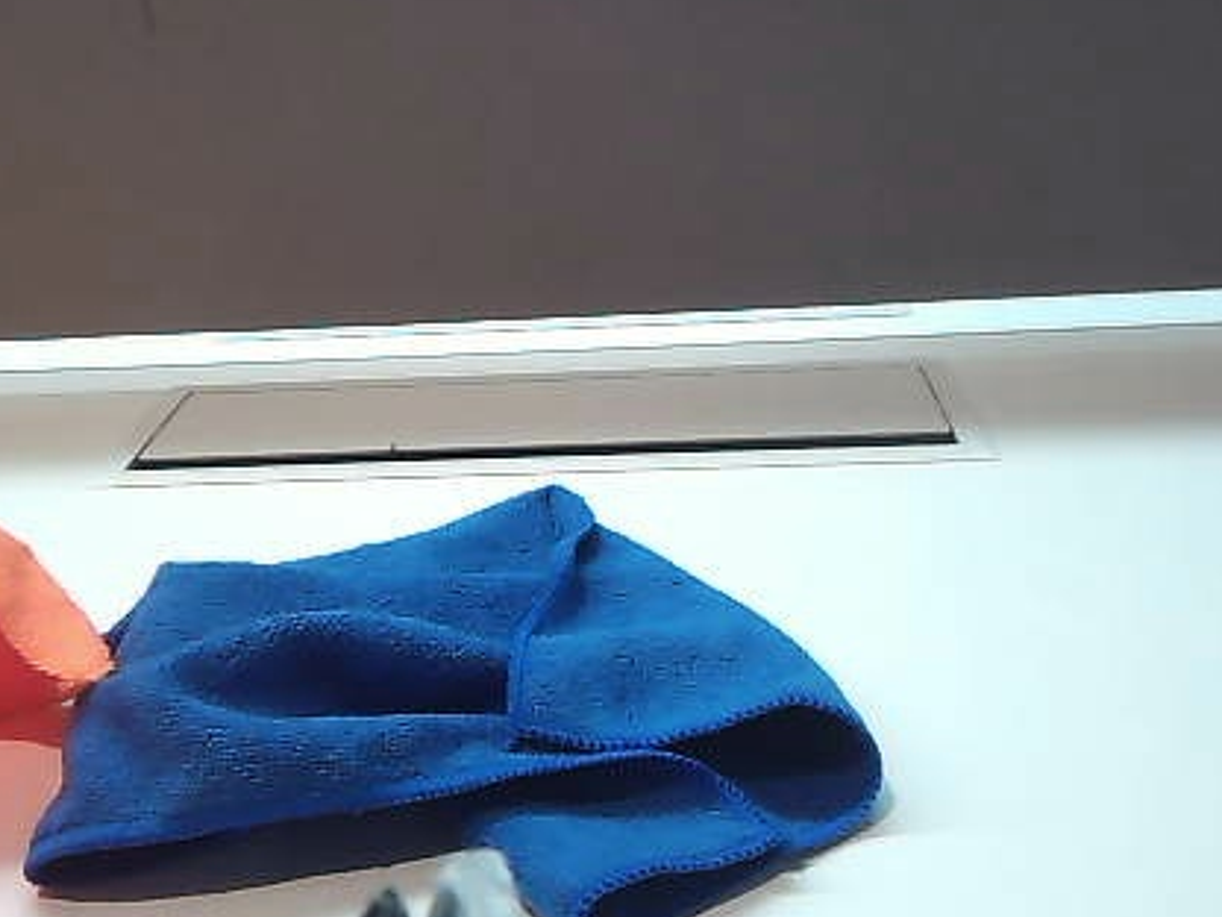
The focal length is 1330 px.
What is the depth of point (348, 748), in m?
0.352
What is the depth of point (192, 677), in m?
0.364
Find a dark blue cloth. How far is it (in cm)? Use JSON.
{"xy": [445, 724], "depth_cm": 36.3}
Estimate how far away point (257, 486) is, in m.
0.585
